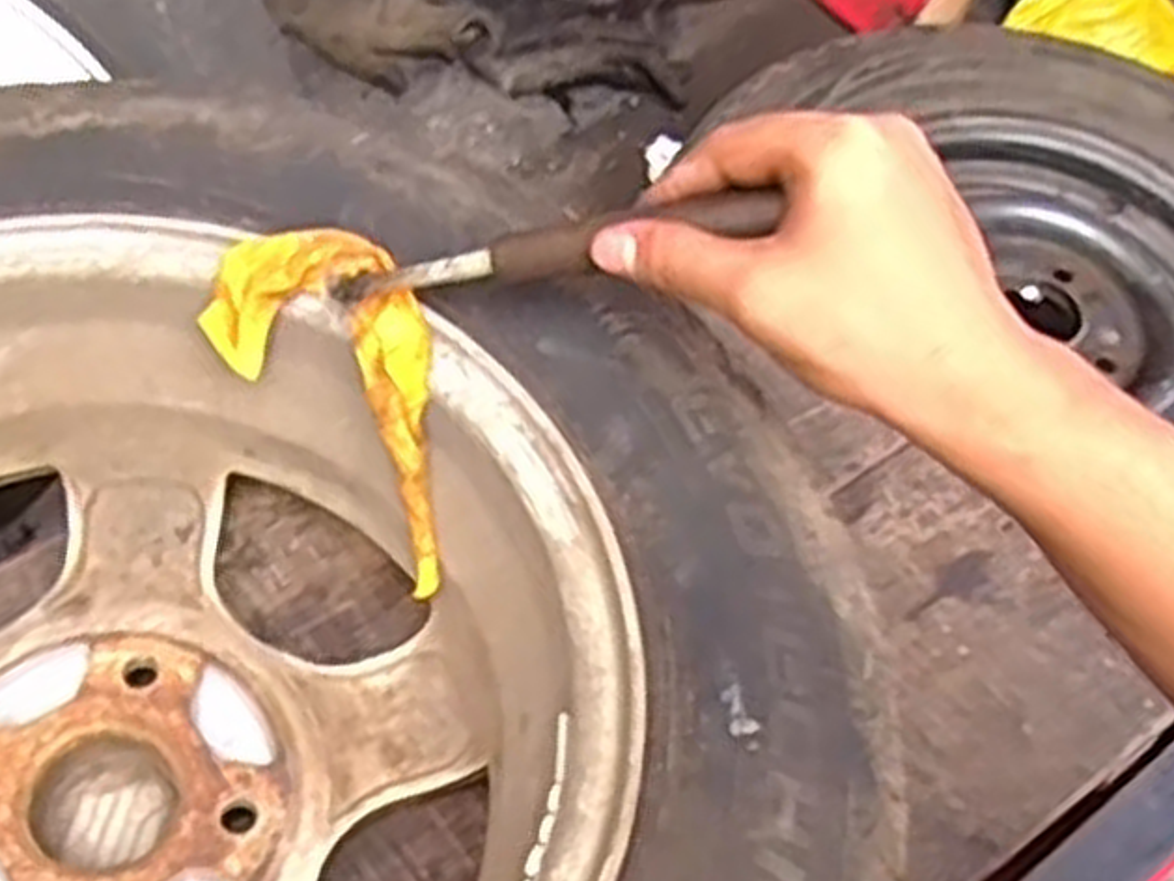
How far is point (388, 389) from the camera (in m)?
0.501
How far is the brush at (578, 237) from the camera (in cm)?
47.2
